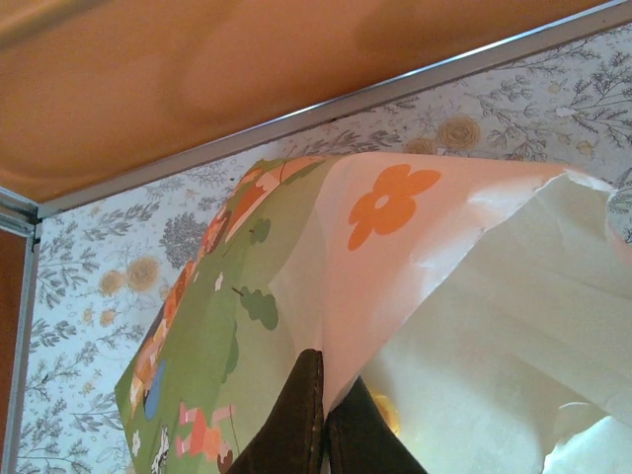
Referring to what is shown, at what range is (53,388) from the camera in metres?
0.40

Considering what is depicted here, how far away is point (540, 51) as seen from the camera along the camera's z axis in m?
0.38

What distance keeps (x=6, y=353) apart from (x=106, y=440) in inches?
8.39

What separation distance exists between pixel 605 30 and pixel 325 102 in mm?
282

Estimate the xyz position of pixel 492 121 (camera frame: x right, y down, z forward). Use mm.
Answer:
(167, -108, 364)

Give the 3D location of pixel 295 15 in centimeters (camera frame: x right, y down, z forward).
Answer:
(-1.9, -20.1, 34.8)

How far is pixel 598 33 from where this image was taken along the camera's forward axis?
36.8 cm

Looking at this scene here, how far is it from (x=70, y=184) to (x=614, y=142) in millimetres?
605

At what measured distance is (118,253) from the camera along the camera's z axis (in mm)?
434

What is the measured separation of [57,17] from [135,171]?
19.5 centimetres

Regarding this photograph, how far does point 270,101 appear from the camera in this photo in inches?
17.03

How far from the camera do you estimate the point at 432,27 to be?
382mm

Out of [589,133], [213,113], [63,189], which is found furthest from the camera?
[63,189]

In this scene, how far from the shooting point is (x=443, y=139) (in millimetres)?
371

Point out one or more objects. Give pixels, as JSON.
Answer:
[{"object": "paper bag", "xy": [474, 297]}]

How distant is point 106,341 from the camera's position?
15.76 inches

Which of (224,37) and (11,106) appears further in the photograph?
(11,106)

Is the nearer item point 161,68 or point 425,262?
point 425,262
